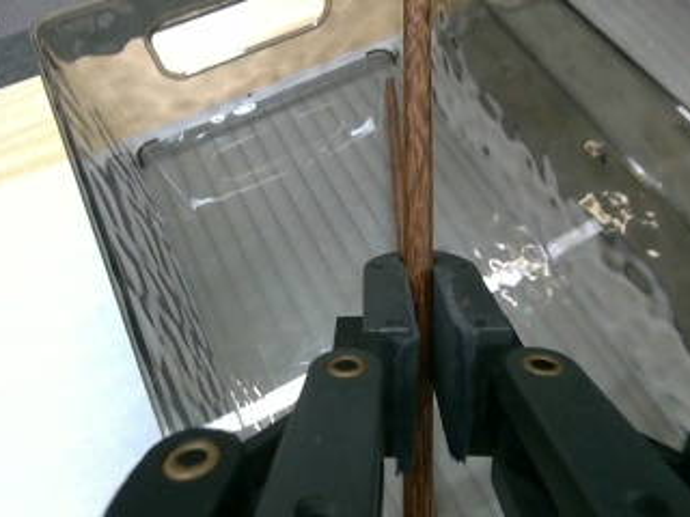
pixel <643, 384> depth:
18 centimetres.
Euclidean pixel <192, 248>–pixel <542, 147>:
16 centimetres.
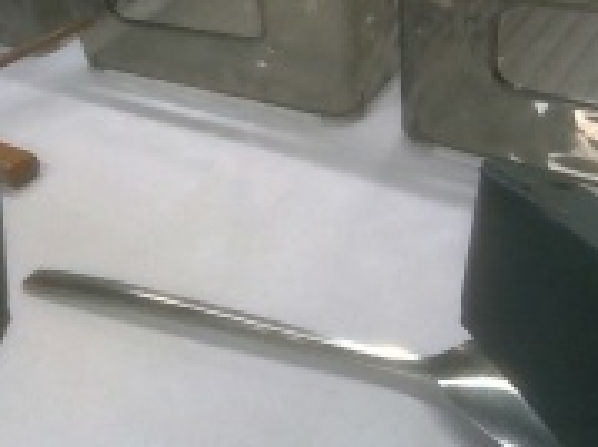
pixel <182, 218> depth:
25 centimetres.
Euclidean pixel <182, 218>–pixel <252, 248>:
3 centimetres.
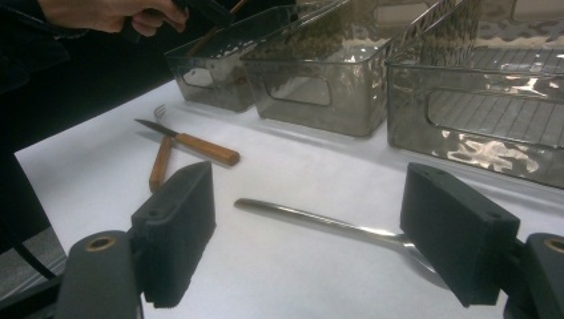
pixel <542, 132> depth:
18 centimetres.
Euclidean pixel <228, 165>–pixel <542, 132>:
25 centimetres.
